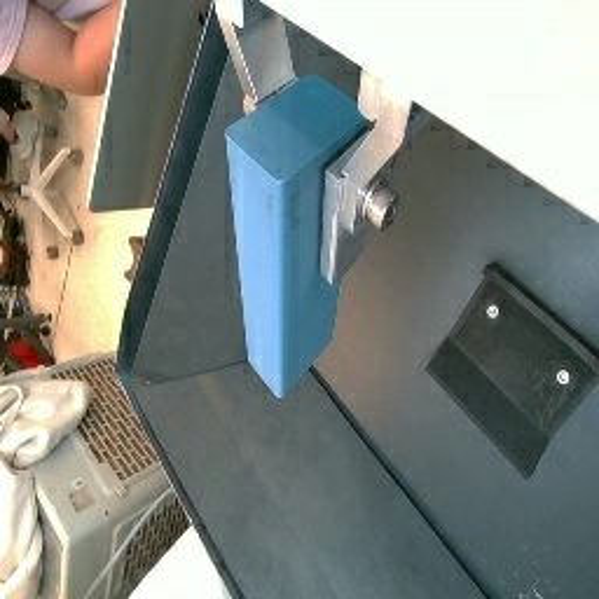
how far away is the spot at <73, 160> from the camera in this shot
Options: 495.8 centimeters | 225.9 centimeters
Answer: 225.9 centimeters
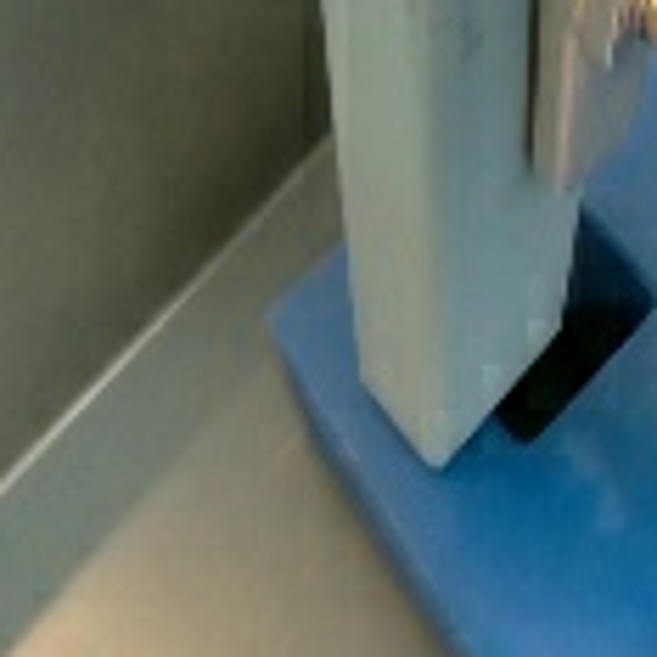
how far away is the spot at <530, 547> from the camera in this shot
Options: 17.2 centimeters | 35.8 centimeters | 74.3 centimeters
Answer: 17.2 centimeters
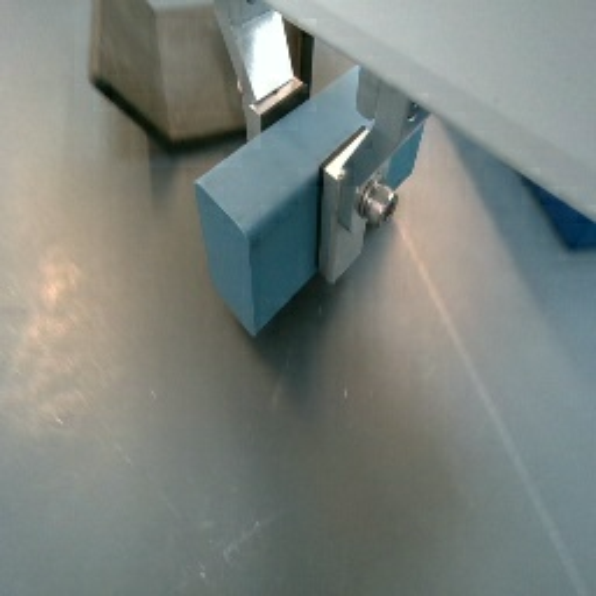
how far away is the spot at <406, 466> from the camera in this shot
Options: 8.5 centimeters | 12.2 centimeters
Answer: 12.2 centimeters
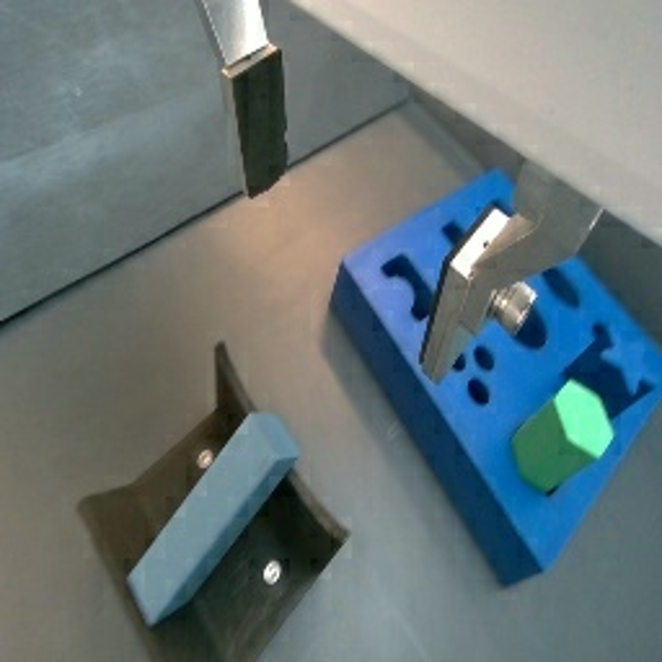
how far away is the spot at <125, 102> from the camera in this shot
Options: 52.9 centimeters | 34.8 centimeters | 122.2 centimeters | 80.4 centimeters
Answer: 34.8 centimeters
